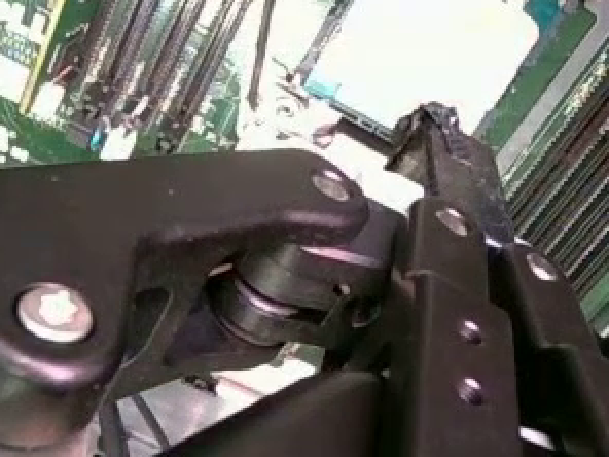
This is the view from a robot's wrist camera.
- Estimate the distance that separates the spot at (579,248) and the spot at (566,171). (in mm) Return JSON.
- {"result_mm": 25}
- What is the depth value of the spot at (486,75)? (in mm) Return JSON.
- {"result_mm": 202}
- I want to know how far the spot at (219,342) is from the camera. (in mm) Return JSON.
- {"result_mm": 114}
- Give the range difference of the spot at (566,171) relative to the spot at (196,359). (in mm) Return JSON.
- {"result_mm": 108}
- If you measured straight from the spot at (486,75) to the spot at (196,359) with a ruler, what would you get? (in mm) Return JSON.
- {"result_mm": 122}
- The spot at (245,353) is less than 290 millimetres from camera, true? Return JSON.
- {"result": true}
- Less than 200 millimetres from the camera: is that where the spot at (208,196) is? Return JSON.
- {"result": true}
